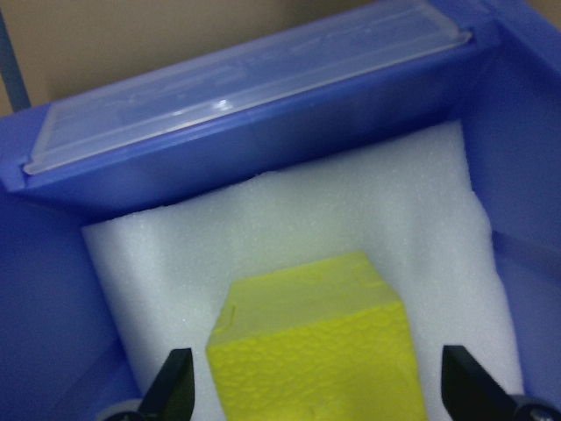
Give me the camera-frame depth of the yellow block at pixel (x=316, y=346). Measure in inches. The yellow block at pixel (x=316, y=346) sits about 5.5 in away.
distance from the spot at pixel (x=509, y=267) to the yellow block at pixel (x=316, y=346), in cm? approx 10.0 cm
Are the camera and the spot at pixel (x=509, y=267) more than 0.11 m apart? Yes.
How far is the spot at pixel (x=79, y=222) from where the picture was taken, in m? 0.188 m.
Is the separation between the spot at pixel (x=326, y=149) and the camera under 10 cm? No.
